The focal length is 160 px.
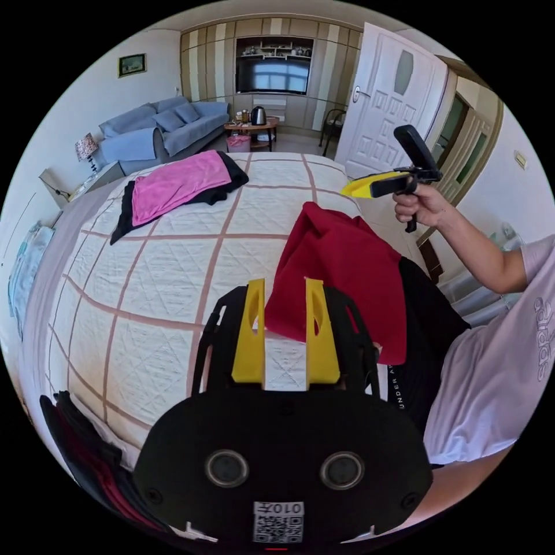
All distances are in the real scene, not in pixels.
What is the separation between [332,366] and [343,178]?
599 mm

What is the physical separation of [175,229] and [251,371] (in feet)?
1.286

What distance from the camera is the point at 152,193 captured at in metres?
0.347

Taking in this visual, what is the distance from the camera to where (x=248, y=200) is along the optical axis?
37.9 cm

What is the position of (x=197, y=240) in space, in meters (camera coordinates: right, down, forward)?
(-0.178, -0.092, 0.316)

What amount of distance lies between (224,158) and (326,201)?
0.369 metres

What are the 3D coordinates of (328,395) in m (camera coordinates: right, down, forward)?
(0.018, 0.041, 0.049)

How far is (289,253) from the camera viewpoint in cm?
28.8

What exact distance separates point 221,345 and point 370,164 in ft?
7.660

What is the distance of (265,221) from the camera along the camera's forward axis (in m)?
0.346

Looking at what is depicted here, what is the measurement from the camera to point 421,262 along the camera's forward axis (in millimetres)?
1156

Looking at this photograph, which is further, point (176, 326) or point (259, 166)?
point (259, 166)

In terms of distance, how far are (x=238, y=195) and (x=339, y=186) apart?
304mm

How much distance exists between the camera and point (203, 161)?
0.419 meters

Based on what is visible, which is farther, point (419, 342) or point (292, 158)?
point (292, 158)

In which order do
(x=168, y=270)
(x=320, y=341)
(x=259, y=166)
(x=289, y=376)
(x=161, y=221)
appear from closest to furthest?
(x=320, y=341)
(x=289, y=376)
(x=168, y=270)
(x=161, y=221)
(x=259, y=166)

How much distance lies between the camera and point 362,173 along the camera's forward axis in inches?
63.32

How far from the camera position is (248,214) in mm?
356

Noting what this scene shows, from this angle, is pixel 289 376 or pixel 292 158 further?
pixel 292 158

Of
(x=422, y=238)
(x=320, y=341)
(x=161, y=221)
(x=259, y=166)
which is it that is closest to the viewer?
(x=320, y=341)

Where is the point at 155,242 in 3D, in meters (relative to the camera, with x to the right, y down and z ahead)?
(-0.295, -0.097, 0.310)

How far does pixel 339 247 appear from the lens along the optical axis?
0.262 metres

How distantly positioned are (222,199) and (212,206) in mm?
33
